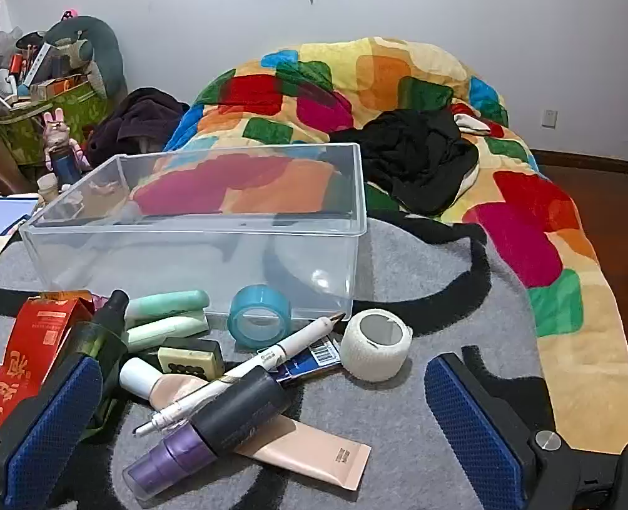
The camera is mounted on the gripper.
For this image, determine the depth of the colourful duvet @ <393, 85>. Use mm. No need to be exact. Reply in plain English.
Estimated at 866 millimeters.
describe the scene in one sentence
Assorted small items, including tubes, tape rolls and a pen, lie in front of a clear plastic bin on a grey and black blanket, with colourful bedding behind and two blue gripper pads in the foreground.
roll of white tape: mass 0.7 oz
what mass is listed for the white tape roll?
0.7 oz
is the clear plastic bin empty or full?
The clear bin is empty.
